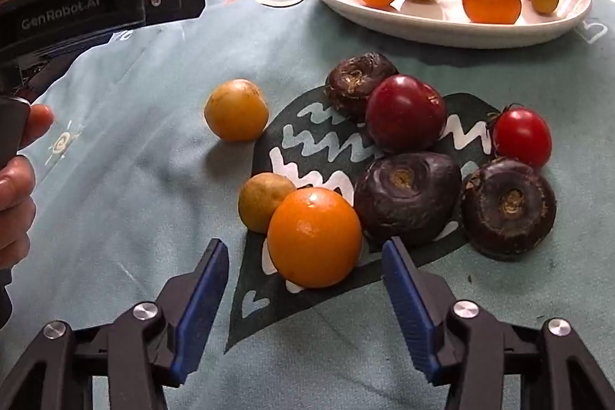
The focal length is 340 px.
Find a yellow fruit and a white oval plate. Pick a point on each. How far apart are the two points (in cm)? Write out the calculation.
Yellow fruit: pixel (235, 109), depth: about 17.8 cm
White oval plate: pixel (447, 31), depth: about 17.2 cm
Offset across the image: about 12.9 cm
Depth offset = 17.8 - 17.2 = 0.6 cm
Total distance = sqrt(offset across the image^2 + depth offset^2) = sqrt(12.9^2 + 0.6^2) = 12.9 cm
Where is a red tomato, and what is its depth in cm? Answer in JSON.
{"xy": [522, 129], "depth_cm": 12.8}
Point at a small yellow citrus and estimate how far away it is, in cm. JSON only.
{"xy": [264, 201], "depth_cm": 14.4}
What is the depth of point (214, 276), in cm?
10.1
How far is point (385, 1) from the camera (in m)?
0.234
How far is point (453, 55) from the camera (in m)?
0.198
